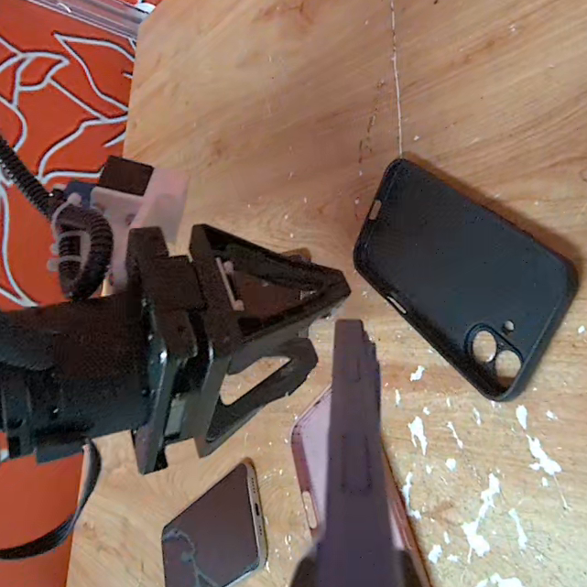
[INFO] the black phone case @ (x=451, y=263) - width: 0.077 m
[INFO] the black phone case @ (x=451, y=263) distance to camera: 0.342 m
